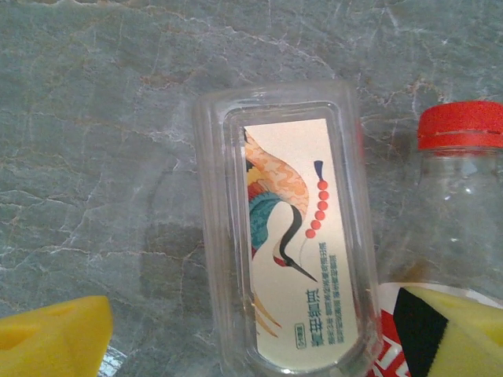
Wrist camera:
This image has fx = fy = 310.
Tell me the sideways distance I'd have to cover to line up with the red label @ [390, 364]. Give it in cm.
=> 5.2cm right
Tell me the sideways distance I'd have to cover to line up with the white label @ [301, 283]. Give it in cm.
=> 1.5cm right
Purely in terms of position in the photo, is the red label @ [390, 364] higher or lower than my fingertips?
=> lower
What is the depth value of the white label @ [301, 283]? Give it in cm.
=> 9.4cm
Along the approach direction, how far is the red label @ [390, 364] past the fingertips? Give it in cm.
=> 0.6cm
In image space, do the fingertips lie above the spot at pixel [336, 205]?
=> no
